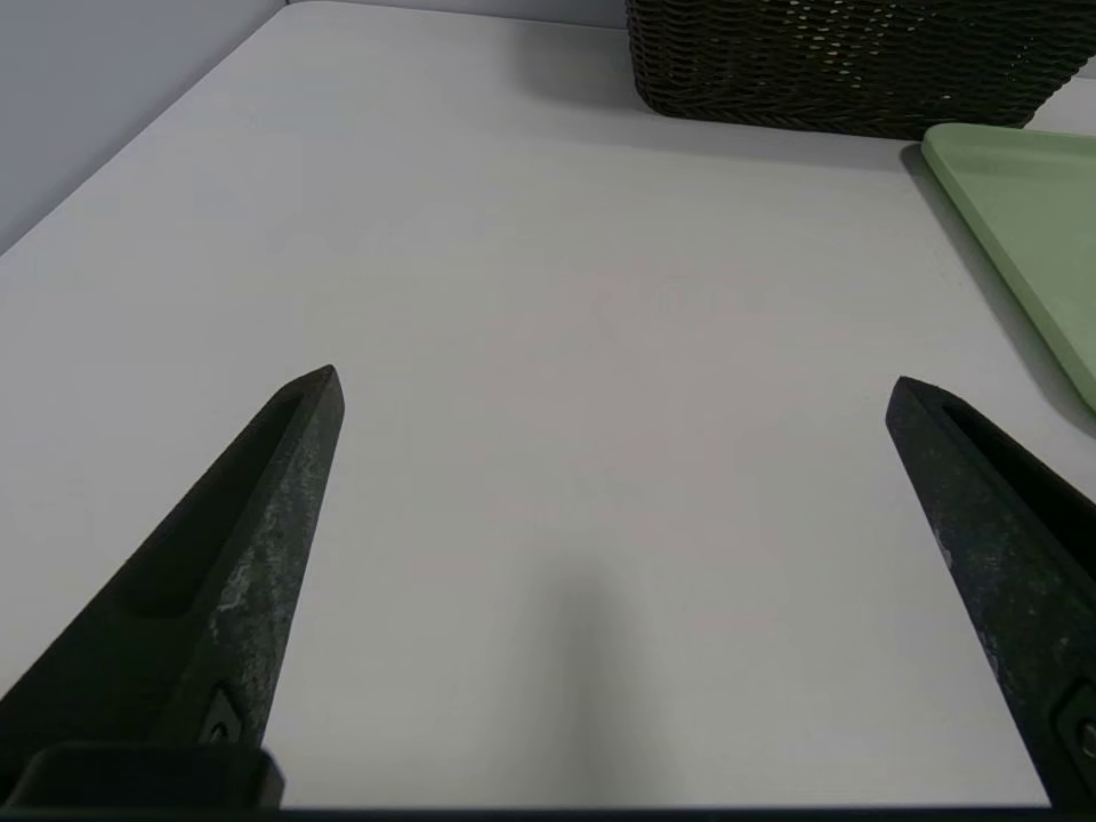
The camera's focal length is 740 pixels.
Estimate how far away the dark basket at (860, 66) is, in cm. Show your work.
Physical size ~ 24.1 cm
Edge pixels: (634, 69), (1079, 69)
Size in pixels = 1079 - 634 = 445 px
Depth = focal length * physical size / size in pixels = 740 * 24.1 / 445 = 40.1 cm
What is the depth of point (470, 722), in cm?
17.6
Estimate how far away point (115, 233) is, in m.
0.314
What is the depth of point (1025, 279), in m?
0.322
